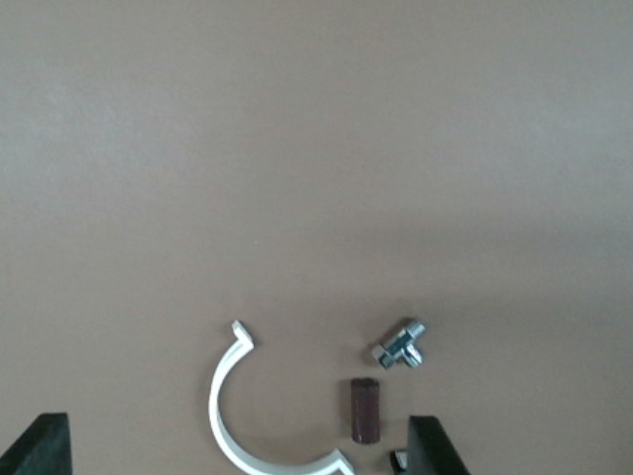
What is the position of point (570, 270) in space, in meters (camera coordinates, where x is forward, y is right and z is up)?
(0.618, 0.265, -0.035)

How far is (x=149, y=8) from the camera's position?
543mm

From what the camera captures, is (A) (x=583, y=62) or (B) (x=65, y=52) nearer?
(B) (x=65, y=52)

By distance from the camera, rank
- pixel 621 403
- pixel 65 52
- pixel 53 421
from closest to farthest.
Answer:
pixel 53 421 < pixel 65 52 < pixel 621 403

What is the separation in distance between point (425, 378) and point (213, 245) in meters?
0.263

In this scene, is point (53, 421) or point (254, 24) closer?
point (53, 421)

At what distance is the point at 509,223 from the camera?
1.987 ft

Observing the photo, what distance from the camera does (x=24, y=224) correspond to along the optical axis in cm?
55.1

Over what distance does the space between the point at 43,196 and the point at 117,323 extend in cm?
14.7

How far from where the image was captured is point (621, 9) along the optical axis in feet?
1.955

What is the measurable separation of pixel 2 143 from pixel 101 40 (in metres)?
0.141

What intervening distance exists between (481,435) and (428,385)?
0.082 meters

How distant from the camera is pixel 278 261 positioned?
1.911ft

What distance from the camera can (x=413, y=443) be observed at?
15.0cm

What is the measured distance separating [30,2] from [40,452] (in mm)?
532

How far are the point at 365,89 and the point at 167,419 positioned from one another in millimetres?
395

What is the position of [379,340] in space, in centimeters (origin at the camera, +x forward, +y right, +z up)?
(60.3, 6.5, -10.7)

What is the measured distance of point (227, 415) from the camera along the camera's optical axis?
1.945 ft

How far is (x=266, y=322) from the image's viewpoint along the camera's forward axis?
0.588 metres

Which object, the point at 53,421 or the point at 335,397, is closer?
the point at 53,421

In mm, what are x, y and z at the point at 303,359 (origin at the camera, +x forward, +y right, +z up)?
(596, -15, -126)

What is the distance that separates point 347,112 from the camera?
57.5 cm

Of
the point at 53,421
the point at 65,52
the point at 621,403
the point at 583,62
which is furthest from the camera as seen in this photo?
the point at 621,403
